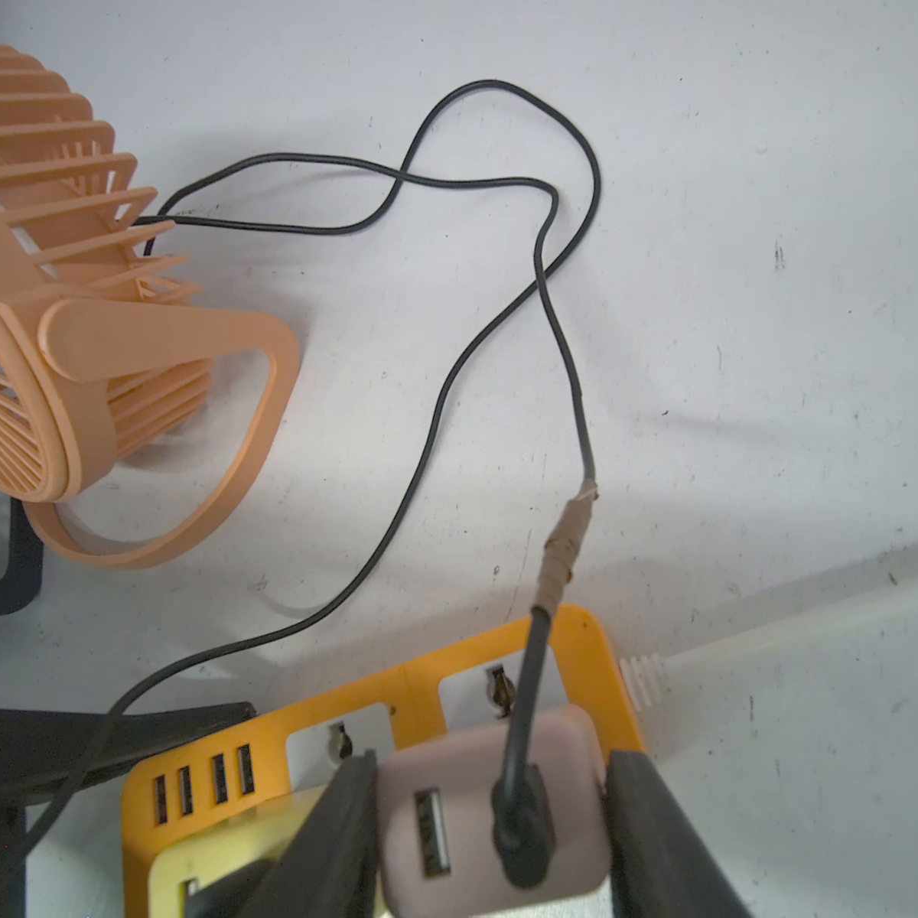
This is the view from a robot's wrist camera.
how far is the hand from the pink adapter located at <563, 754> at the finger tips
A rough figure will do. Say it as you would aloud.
Two centimetres.
